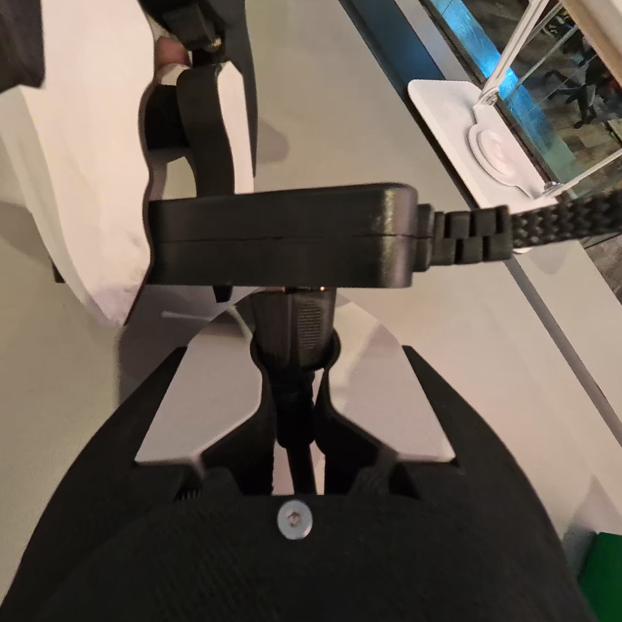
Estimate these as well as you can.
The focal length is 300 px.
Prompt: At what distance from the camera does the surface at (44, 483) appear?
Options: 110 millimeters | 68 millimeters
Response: 110 millimeters

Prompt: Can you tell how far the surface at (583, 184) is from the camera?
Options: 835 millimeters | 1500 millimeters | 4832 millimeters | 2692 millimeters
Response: 2692 millimeters

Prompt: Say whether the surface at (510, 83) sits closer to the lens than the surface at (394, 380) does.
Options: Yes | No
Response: No

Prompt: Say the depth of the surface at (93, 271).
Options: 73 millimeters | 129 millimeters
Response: 73 millimeters

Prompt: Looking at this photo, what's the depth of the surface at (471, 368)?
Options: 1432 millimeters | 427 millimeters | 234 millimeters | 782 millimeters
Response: 234 millimeters

